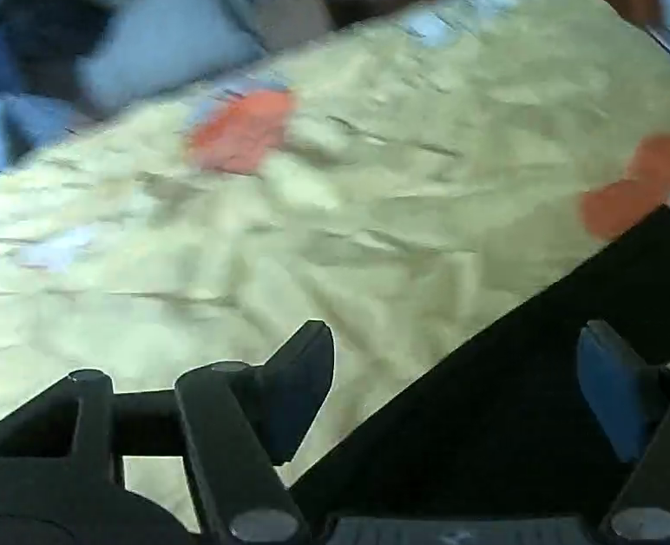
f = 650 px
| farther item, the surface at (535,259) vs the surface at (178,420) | The surface at (535,259) |
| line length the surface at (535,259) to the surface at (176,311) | 174 millimeters |
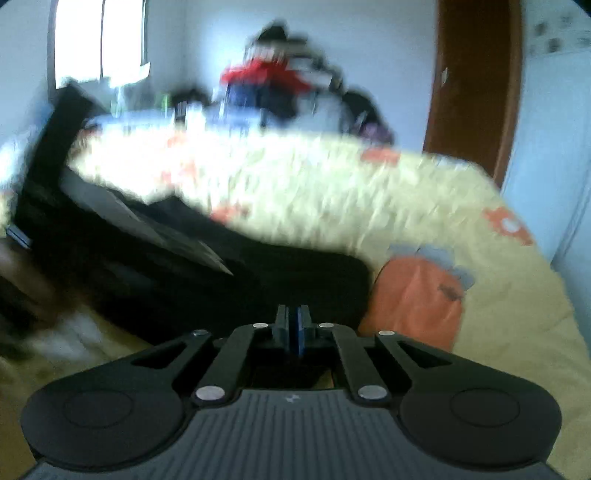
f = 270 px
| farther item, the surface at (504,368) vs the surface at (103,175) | The surface at (103,175) |
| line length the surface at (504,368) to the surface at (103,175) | 723 millimeters |
